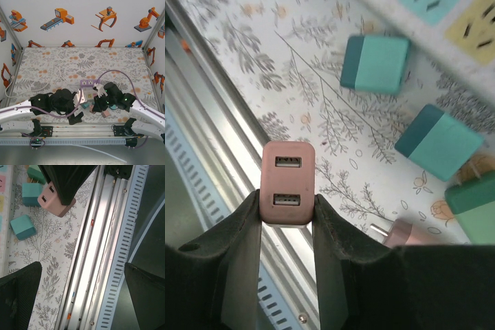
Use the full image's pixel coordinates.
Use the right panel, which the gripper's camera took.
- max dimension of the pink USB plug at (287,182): 1.6 inches
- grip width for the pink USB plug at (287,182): 1.0 inches
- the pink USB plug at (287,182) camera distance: 5.0 inches
